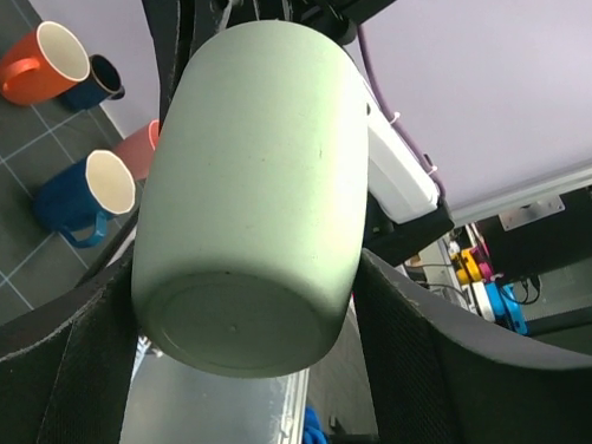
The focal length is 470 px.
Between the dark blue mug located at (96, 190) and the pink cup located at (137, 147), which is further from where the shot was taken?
pink cup
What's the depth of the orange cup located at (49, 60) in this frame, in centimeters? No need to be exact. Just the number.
55
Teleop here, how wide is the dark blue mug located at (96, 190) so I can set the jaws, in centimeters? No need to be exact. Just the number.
8
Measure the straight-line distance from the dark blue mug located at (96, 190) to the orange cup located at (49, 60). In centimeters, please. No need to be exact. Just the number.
17
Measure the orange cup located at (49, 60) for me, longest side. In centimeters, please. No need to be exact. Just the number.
12
